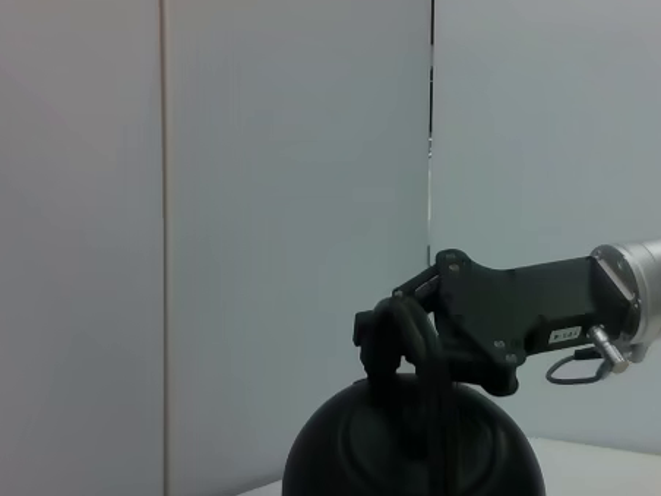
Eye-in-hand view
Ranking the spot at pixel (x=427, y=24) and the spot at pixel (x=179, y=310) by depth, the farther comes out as the spot at pixel (x=427, y=24).
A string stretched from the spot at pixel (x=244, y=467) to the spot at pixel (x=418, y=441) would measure 37 centimetres.
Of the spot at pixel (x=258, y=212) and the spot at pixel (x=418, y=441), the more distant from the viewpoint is the spot at pixel (x=258, y=212).
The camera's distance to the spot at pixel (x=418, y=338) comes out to 39 centimetres.
